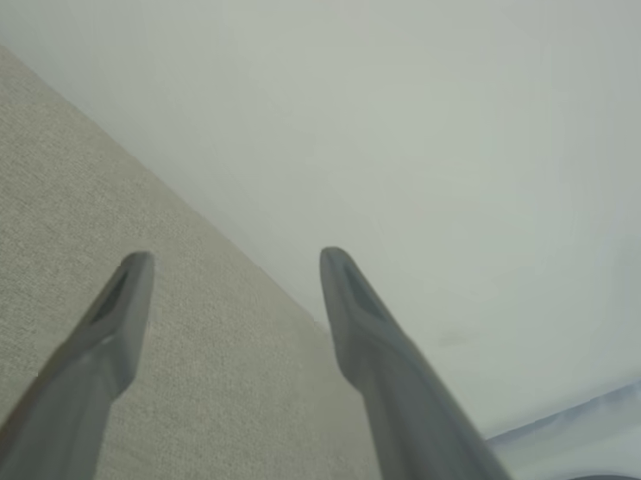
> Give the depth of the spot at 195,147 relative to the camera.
roughly 57.3 cm
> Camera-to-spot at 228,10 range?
roughly 48.4 cm
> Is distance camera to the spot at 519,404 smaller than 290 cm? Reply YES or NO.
YES
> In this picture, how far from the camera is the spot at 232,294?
roughly 39.5 cm
